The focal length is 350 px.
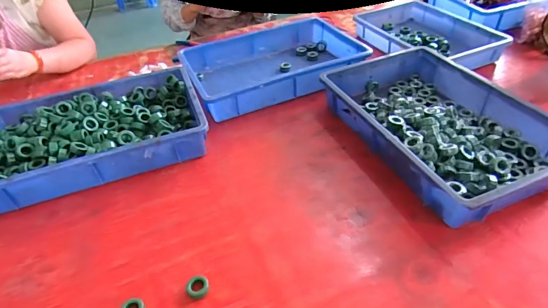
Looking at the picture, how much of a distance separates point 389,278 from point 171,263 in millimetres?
320

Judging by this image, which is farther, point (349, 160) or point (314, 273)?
point (349, 160)

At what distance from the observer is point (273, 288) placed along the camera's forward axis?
491 mm

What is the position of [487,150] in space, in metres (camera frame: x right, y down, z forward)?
(0.381, -0.007, 0.627)

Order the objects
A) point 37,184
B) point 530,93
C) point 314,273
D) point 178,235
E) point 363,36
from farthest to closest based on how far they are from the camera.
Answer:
point 363,36 → point 530,93 → point 37,184 → point 178,235 → point 314,273

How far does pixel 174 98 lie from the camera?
2.747 ft

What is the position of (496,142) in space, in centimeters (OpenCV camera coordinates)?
(40.7, -2.0, 64.4)

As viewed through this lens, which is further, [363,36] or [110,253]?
[363,36]

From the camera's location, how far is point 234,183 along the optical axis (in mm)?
658

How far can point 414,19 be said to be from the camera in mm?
1144

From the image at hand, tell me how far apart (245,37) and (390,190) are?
61.8cm

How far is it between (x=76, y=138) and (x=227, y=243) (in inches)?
14.97

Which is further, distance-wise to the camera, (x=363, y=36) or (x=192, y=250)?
(x=363, y=36)

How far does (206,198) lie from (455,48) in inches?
34.38

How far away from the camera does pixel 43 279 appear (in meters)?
0.530

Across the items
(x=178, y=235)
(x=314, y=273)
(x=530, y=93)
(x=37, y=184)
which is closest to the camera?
(x=314, y=273)

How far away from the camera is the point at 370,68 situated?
2.674 ft

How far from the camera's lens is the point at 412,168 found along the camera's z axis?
575mm

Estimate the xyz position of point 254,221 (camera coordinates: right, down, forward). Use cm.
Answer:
(-3.2, 11.2, 58.4)

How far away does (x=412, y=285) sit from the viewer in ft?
1.595

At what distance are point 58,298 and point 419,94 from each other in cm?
78.8

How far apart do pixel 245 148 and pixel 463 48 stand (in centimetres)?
73.6

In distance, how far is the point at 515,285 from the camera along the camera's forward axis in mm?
475
